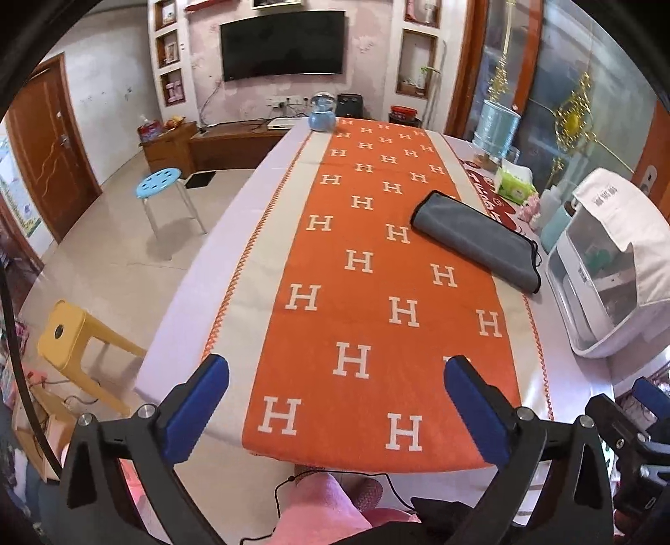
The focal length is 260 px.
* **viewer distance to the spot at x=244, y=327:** 344 millimeters
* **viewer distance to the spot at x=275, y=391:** 291 millimeters
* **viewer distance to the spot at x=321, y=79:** 1735 millimeters
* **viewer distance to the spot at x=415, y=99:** 1675 millimeters
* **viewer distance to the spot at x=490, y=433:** 64 millimeters
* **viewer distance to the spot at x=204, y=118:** 2022 millimeters
